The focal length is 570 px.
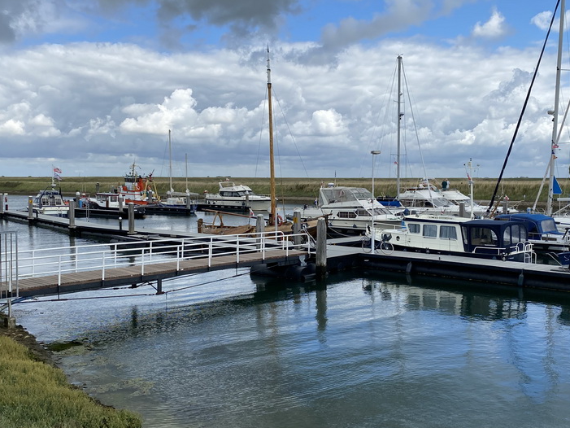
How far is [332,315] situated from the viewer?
70.9 feet

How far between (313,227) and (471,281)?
13.6 meters

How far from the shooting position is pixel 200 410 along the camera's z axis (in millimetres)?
12283

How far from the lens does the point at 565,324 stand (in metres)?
20.0

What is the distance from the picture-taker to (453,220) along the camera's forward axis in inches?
1183

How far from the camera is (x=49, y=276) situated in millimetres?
20560

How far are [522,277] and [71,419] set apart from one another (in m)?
21.3

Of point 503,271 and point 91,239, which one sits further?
point 91,239

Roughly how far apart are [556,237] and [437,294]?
14.0 meters

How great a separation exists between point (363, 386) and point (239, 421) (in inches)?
137

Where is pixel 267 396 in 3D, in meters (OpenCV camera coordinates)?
(-0.40, 4.17, 13.07)

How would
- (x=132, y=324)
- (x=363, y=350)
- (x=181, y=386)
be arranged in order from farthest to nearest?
(x=132, y=324), (x=363, y=350), (x=181, y=386)

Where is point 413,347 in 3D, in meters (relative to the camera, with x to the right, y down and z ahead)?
(3.93, 4.07, 17.23)

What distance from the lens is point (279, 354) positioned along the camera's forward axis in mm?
16542

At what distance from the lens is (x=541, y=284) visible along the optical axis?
2503cm

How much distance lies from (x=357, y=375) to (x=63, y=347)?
8869 millimetres

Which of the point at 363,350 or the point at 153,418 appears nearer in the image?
the point at 153,418

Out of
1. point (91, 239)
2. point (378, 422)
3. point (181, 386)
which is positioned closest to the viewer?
point (378, 422)

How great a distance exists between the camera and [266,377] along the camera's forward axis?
14432mm

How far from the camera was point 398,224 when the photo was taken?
1561 inches

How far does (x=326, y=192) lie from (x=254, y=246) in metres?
20.0

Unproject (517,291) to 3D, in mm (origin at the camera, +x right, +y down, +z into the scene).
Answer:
(10504, 3514, 25214)

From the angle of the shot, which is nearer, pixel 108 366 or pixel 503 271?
pixel 108 366
